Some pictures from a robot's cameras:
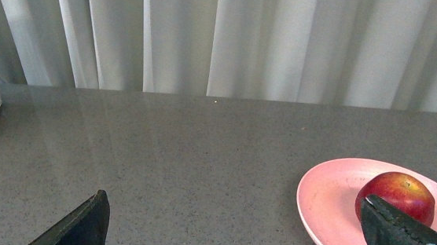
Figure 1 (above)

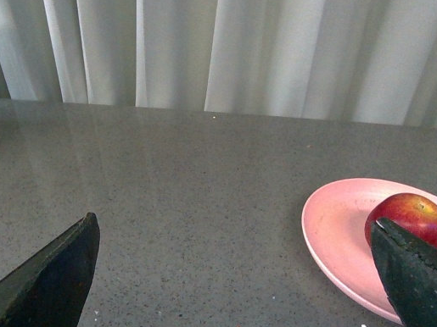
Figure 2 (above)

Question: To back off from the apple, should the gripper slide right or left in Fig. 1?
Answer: left

